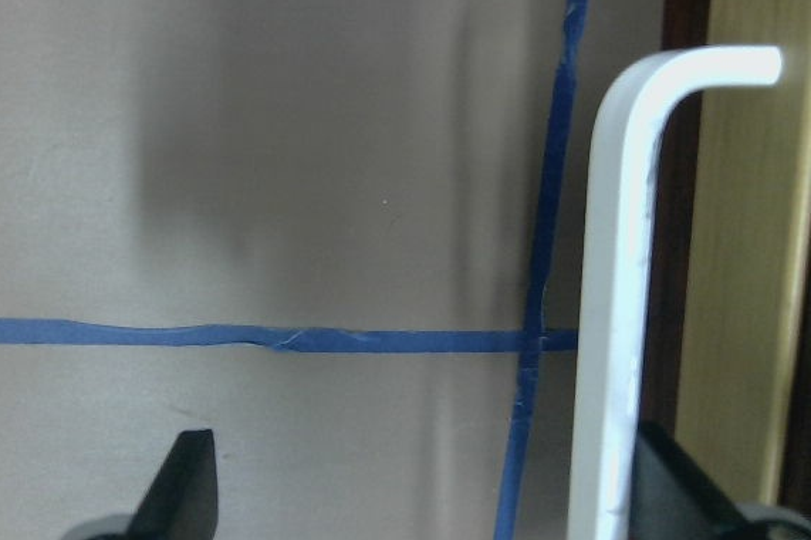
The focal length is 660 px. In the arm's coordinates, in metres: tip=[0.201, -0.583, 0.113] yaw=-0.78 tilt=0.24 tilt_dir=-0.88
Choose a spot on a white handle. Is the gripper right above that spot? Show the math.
White handle: at (638, 103)
Where the gripper would land: (325, 304)
Gap right in the image ≈ 0.061 m
Gap up in the image ≈ 0.080 m
Image right, in the arm's axes = (cos(yaw), sin(yaw)) = (cos(-0.78), sin(-0.78)) = (0.711, -0.703)
Image up, in the arm's axes = (-sin(yaw), cos(yaw)) = (0.703, 0.711)
Move = gap right × image right + gap up × image up = 0.061 × (0.711, -0.703) + 0.080 × (0.703, 0.711) = (0.100, 0.014) m
Goal = tip + move = (0.201, -0.583) + (0.100, 0.014) = (0.301, -0.569) m
Length of the move = √(0.100² + 0.014²) = 0.101 m
Lined up (within 0.02 m)? 0.101 ≥ 0.02, so no
